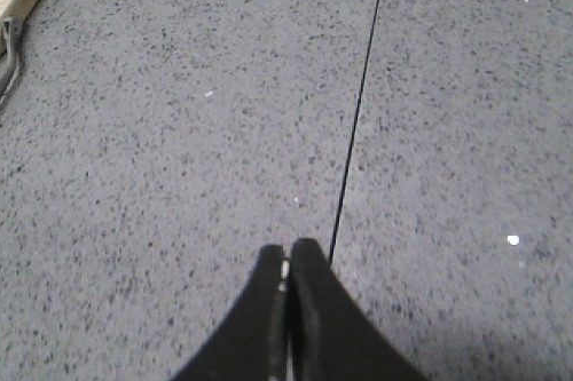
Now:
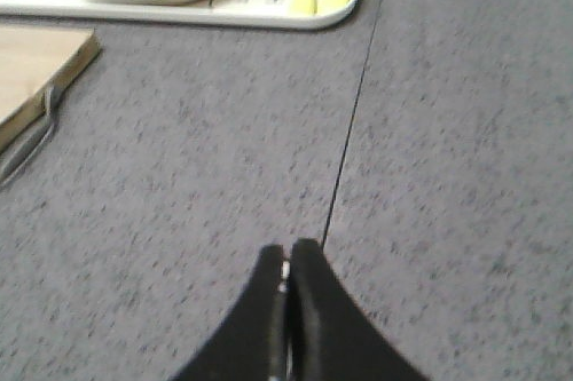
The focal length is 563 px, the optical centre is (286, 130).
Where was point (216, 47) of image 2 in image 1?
out of view
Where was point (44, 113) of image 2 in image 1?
[5, 52]
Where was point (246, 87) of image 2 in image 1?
[242, 11]
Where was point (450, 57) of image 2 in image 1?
out of view
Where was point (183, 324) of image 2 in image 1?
[185, 322]
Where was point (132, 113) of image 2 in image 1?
[110, 48]
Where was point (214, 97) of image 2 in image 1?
[205, 25]
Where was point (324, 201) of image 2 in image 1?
[338, 166]
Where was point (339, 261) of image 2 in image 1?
[357, 241]
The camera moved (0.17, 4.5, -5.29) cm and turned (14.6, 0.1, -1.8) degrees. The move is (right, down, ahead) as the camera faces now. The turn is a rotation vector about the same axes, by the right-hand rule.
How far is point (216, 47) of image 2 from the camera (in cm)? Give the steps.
Match in image 1: out of view, so can't triangulate
Depth by eye ≈ 43.6 cm
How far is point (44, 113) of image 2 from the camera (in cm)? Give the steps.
Match in image 1: (5, 52)
Lens distortion: small
Corrected for the turn = (5, 52) rotated by (-14.6, -0.1, 1.8) degrees = (5, 187)
Shift in y = 187 − 113 = 74 px
Pixels from centre = 187 − 130 = 57 px
Depth = (focal length × move down − pixels from centre × move ahead) / shift = (563 × 4.5 − 57 × (-5.29)) / 74 = (2533.5 − (-301.53)) / 74 = 2835.03 / 74 = 38.3 cm
